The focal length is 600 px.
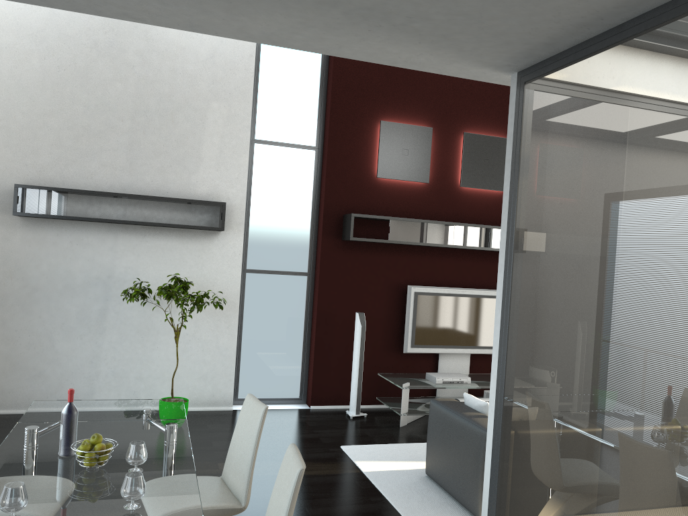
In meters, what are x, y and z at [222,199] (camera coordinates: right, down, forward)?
(-1.34, -0.65, 6.56)

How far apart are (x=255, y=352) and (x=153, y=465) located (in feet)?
13.3

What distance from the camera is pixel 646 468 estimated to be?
1.90 metres

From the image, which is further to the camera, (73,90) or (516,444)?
(73,90)

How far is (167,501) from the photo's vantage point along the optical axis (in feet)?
8.18

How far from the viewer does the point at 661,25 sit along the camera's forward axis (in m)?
1.95

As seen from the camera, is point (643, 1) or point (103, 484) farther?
point (103, 484)

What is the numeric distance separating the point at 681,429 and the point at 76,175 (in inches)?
232

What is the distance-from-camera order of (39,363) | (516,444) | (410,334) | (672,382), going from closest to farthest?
(672,382), (516,444), (39,363), (410,334)

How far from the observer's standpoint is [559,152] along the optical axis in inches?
94.8

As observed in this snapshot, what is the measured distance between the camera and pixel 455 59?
8.54 ft

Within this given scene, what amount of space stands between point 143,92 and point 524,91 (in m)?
4.76

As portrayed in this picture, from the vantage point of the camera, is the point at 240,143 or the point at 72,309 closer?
the point at 72,309

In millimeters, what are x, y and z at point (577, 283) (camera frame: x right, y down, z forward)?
(885, 96, 2259)

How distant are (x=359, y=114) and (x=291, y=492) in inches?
211

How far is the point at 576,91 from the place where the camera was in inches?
91.7

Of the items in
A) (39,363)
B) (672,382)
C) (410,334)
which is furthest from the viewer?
(410,334)

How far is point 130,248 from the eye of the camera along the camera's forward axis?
248 inches

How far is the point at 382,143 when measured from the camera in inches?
278

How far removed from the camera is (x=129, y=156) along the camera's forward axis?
6264 mm

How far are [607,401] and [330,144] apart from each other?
17.3ft

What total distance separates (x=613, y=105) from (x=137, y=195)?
494 centimetres

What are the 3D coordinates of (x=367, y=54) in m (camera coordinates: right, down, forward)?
(0.10, -0.89, 2.62)
